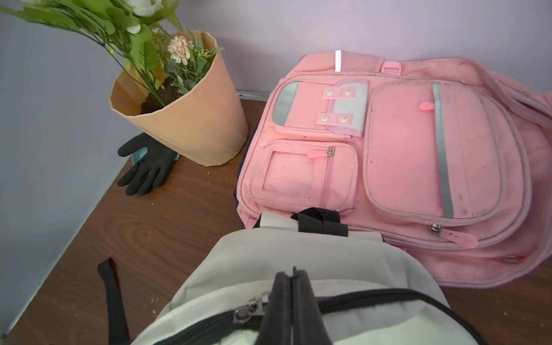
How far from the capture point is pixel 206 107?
32.0 cm

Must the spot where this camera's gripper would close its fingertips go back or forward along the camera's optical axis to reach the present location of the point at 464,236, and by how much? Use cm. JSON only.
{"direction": "forward", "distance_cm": 11.8}

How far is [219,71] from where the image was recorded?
1.039 feet

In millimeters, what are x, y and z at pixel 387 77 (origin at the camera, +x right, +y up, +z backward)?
(187, 152, -333)

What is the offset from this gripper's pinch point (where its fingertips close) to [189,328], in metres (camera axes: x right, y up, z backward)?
(-0.053, -0.034, -0.017)

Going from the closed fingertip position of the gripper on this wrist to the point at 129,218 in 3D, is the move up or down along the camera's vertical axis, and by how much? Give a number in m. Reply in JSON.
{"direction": "down", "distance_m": 0.047}

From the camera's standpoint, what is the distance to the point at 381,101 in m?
0.319

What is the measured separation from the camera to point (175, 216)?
0.414 metres

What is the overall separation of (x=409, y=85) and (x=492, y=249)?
0.780ft

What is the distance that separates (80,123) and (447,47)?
2.497 feet

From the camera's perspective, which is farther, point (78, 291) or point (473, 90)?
point (78, 291)

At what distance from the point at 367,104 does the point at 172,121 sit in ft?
1.044

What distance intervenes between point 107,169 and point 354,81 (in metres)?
0.649

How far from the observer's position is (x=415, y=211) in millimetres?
230

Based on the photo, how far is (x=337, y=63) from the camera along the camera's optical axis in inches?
14.19

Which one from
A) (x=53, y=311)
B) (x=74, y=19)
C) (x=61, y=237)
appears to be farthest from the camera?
(x=61, y=237)

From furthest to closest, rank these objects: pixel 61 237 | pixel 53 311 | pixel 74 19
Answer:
pixel 61 237
pixel 53 311
pixel 74 19

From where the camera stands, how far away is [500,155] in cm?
22.7

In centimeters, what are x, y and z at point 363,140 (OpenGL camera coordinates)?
(13.1, 4.6, -30.0)

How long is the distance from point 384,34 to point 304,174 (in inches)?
10.04

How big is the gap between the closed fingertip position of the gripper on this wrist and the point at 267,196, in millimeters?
196

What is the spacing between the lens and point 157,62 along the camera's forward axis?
1.041 feet

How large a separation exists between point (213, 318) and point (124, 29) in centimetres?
33.4

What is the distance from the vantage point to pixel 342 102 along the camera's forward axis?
336 millimetres

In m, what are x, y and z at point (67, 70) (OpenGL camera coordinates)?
(-0.460, 0.206, -0.420)

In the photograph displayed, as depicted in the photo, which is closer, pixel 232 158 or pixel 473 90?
pixel 473 90
